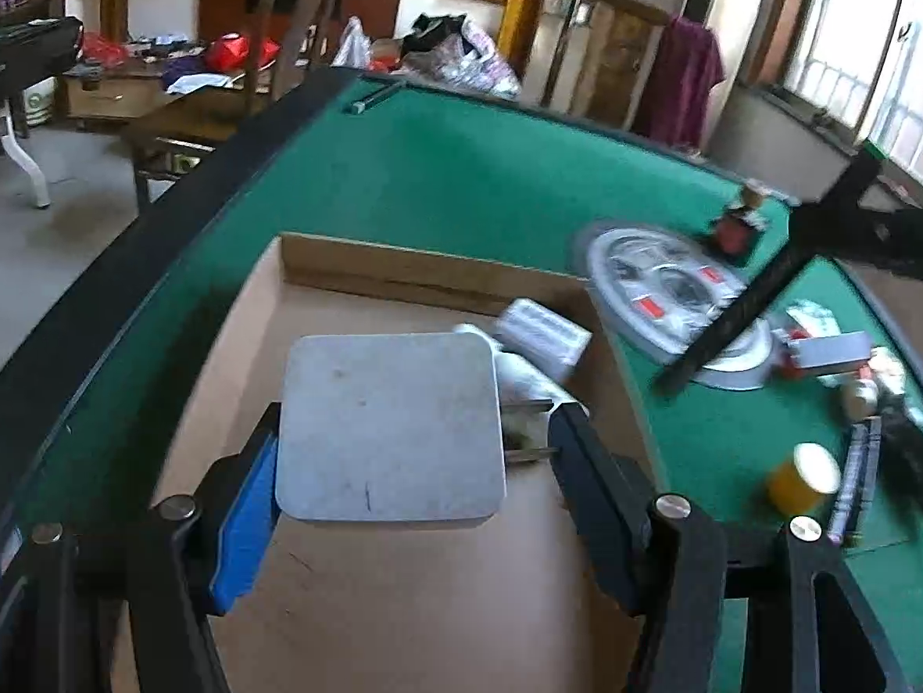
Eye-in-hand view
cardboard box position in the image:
column 427, row 275
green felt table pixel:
column 466, row 174
